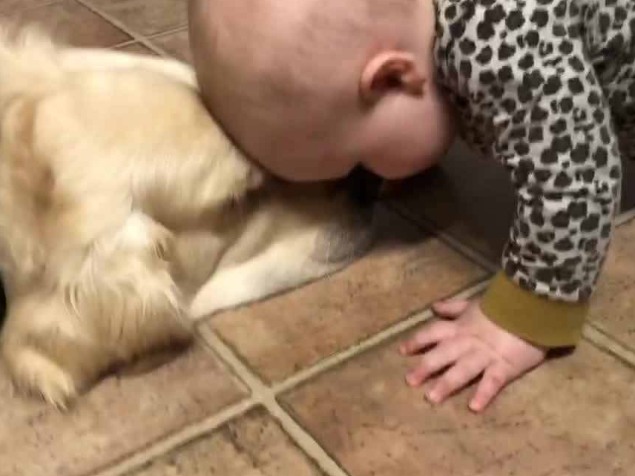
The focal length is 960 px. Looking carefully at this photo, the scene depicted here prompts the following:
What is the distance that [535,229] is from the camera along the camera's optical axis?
89cm

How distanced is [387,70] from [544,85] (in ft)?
0.46

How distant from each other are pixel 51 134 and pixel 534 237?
0.45 metres

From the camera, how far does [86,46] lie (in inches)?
61.0

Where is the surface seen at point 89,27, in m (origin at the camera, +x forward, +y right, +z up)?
(1.63, -0.39, 0.36)

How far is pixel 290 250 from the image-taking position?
1015 millimetres

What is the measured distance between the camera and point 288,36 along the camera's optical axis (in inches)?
32.8

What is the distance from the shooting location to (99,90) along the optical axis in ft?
2.87

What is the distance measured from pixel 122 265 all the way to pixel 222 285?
0.55 ft

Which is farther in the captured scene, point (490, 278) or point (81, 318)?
point (490, 278)

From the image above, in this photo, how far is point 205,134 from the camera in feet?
2.89

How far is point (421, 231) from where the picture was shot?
113 cm

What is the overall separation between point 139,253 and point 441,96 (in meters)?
0.33

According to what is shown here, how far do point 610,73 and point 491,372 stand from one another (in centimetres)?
33

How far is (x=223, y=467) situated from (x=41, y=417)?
7.4 inches

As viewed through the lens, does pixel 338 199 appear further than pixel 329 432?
Yes

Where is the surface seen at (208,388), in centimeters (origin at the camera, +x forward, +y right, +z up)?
(93, -11, -15)

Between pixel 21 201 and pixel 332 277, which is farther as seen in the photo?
pixel 332 277

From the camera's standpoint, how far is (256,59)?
0.84 metres

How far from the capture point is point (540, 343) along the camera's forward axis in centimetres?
92

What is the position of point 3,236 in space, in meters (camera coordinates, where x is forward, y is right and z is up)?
(0.86, -0.28, 0.00)
